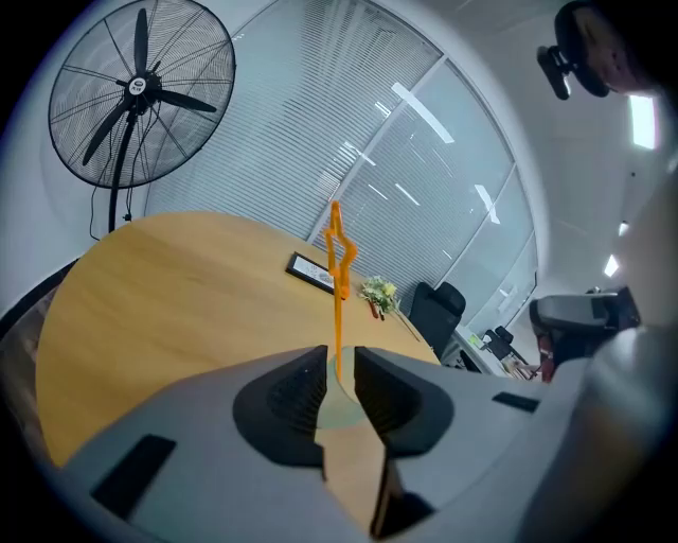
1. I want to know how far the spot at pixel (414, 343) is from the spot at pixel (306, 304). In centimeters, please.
41.8 centimeters
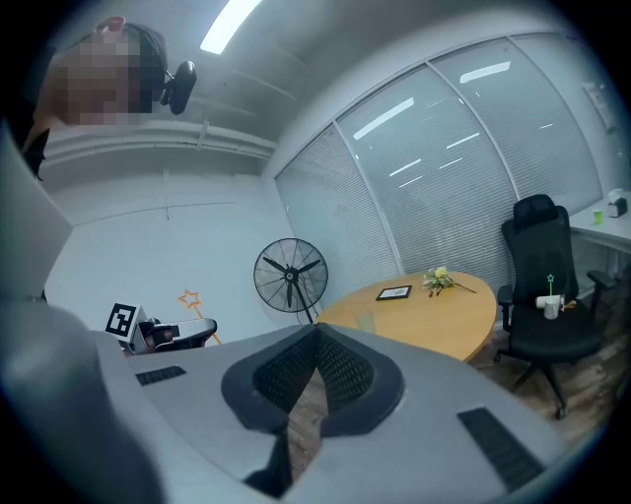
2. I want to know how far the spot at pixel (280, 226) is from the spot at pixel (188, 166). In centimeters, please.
142.6 centimeters
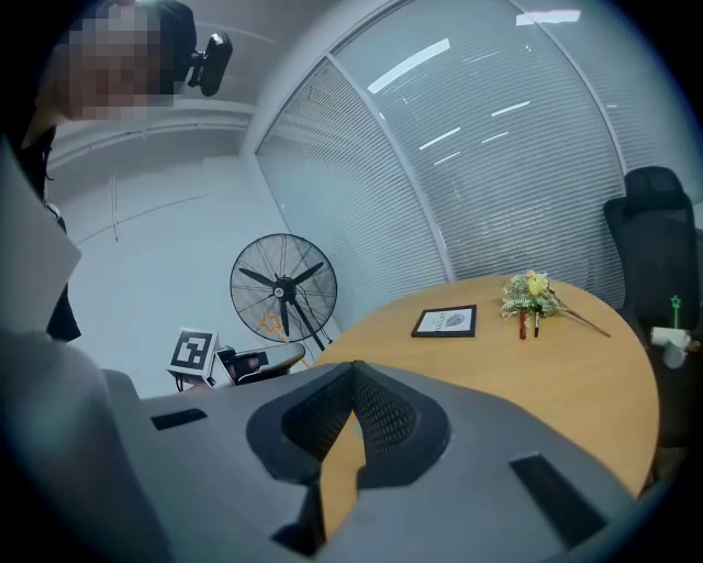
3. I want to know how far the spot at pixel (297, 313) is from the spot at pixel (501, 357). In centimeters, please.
117.8 centimeters
